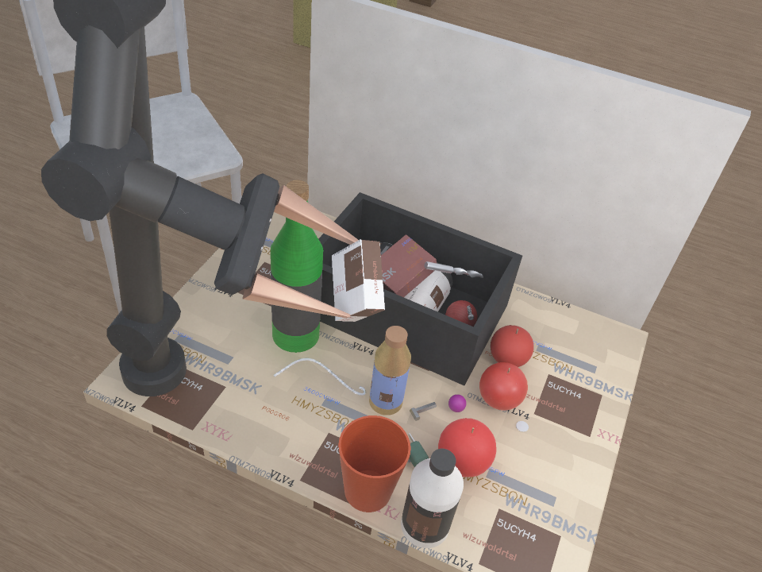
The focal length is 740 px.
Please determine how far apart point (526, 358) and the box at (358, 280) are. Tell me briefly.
I'd say 0.433 m.

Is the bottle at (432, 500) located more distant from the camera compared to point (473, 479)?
No

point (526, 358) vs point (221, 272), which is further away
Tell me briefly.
It would be point (526, 358).

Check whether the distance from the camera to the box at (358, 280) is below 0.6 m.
No

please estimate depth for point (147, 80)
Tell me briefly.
The depth is 0.760 m.

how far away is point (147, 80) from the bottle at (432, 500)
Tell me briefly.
Straight line: 0.568 m.

